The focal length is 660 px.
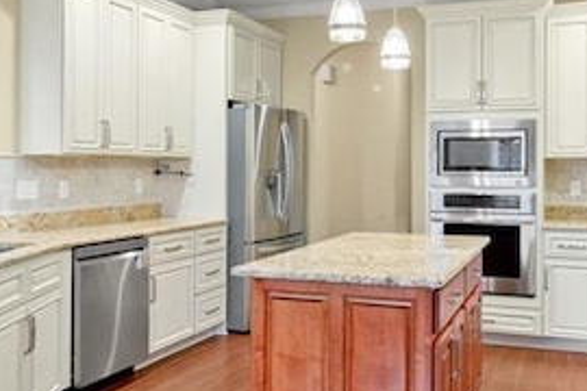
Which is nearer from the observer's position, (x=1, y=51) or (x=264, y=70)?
(x=1, y=51)

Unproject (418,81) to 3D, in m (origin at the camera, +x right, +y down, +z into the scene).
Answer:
(1.08, -0.98, 5.50)

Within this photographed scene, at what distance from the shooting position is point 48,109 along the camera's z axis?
4.13 meters

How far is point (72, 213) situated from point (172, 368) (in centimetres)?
124

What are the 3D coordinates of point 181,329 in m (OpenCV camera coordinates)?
(-0.77, 0.93, 4.72)

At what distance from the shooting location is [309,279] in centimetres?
249

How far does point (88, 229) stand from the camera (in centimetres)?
447

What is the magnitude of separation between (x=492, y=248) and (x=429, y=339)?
2.54 metres

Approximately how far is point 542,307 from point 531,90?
159 centimetres

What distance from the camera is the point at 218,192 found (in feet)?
17.3

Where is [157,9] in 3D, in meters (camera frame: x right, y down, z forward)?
(-0.98, -1.37, 4.86)

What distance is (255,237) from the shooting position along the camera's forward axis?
525cm

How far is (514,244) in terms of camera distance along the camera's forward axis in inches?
185

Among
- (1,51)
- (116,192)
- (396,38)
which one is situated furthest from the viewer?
(116,192)

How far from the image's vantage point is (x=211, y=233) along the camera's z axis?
504cm

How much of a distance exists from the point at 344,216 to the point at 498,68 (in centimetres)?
269

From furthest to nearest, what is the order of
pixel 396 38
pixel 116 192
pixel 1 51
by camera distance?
1. pixel 116 192
2. pixel 1 51
3. pixel 396 38

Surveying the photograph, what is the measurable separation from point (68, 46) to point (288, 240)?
2.44 metres

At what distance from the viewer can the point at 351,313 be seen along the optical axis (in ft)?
8.17

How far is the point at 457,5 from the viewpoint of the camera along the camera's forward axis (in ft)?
16.1

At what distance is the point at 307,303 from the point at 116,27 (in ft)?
9.04

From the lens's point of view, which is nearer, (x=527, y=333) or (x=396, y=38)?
(x=396, y=38)

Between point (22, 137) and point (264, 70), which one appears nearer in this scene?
point (22, 137)
